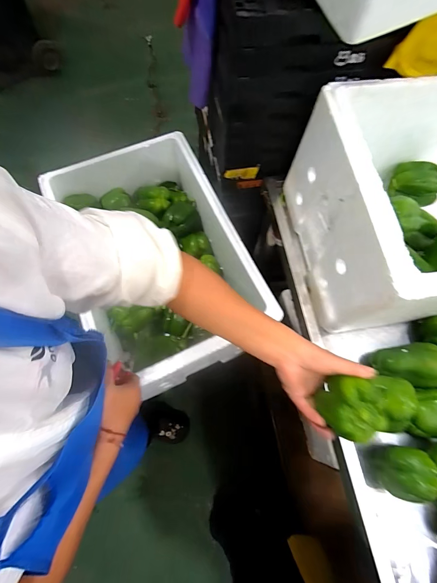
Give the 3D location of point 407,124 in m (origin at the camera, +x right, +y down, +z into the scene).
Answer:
(0.341, -0.300, 0.530)

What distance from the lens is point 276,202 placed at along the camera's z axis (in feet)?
2.22

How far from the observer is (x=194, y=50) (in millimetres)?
586

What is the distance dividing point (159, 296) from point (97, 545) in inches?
46.75

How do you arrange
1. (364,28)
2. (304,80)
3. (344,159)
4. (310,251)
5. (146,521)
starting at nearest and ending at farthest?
(364,28)
(344,159)
(304,80)
(310,251)
(146,521)

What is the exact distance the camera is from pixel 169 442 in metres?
1.17

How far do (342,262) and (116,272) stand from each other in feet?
1.14

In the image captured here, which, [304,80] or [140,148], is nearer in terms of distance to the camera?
[304,80]

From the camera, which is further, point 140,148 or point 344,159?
point 140,148

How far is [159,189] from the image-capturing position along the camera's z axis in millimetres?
780

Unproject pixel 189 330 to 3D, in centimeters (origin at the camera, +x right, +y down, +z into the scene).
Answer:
(-7.2, 9.5, 71.9)

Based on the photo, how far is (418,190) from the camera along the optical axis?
0.61m

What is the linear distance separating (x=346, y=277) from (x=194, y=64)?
53.3 cm

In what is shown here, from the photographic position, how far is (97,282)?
0.29m

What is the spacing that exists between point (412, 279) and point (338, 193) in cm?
17.5

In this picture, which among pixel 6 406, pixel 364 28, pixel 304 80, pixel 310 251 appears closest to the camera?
pixel 6 406

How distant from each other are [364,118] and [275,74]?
16.9 cm

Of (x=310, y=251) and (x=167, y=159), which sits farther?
(x=167, y=159)

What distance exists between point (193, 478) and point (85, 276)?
115.6 centimetres

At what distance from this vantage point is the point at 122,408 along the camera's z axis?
420 mm

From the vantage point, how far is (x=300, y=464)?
1.03 m

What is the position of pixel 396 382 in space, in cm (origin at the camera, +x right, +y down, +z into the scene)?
(29.0, 14.8, 47.8)

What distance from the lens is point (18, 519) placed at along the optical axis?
0.20 metres
